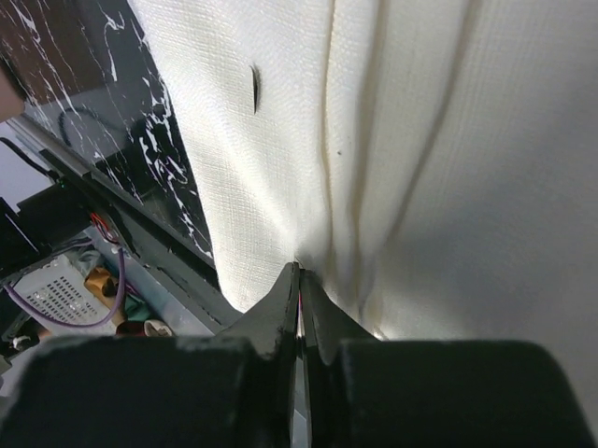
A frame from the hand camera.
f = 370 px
Looking at this photo, would you say the surface at <486, 205> is nearer to the camera than the surface at <143, 160>? Answer yes or no.
Answer:
Yes.
Depth check: which is nearer the camera, the surface at <331, 284> or the surface at <434, 259>?
Answer:
The surface at <434, 259>.
Please tell me the depth of the surface at <478, 334> as seen from the camera. Report lengths in centimetres.
Answer:
10.6 cm.
Quick one: depth of the surface at <163, 406>? Report lengths in centimetres.
Answer:
3.0 cm.
From the camera, how far is the surface at <45, 191>? Report lengths in centimetres.
Answer:
41.7 cm.
